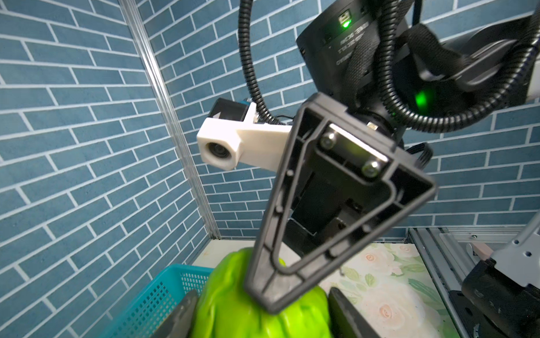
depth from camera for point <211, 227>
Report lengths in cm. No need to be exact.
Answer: 83
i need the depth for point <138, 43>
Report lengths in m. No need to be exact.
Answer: 0.63
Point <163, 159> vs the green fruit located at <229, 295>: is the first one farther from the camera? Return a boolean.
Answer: true
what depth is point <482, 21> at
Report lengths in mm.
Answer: 436
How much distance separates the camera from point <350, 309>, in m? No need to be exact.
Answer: 0.07
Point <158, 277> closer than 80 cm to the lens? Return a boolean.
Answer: true
